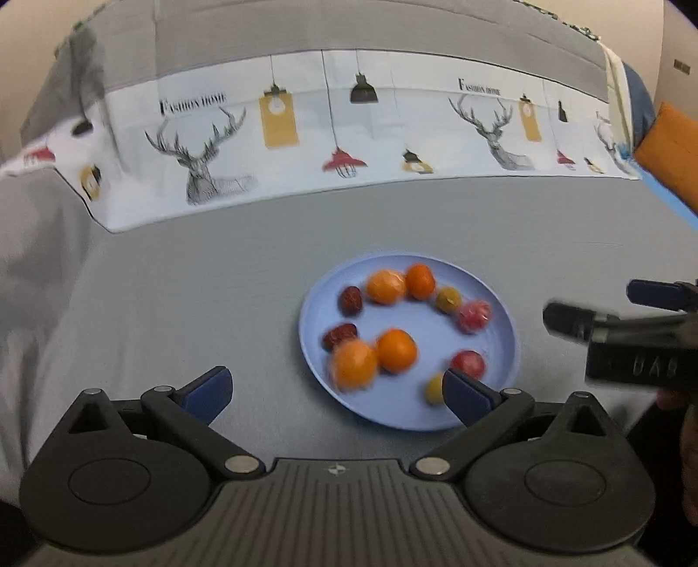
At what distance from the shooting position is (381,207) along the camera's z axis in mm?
471

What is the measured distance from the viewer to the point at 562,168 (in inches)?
25.59

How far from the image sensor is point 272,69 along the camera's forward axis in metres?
0.497

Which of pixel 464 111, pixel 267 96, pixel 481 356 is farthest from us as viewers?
pixel 464 111

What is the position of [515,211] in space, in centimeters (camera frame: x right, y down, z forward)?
(29.8, -13.5, 48.2)

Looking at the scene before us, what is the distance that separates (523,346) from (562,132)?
0.777 metres

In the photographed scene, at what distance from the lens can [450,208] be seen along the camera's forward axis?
0.476 m

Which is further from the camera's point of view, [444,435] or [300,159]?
[300,159]

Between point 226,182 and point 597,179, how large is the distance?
0.933 meters

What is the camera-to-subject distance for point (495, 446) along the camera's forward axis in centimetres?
6.7

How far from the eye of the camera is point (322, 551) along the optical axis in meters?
0.038

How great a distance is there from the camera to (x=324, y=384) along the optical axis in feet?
0.796

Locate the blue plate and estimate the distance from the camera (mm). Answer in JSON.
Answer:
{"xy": [498, 308], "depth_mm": 298}

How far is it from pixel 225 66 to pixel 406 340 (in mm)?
570

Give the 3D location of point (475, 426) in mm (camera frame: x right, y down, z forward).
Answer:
(36, 36, 75)

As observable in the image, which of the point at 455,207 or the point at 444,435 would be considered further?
the point at 455,207

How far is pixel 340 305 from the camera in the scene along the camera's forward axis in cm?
32.0

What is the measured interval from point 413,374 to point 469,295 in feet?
0.376

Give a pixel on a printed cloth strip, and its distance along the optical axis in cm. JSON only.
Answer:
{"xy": [349, 126], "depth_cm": 55.9}
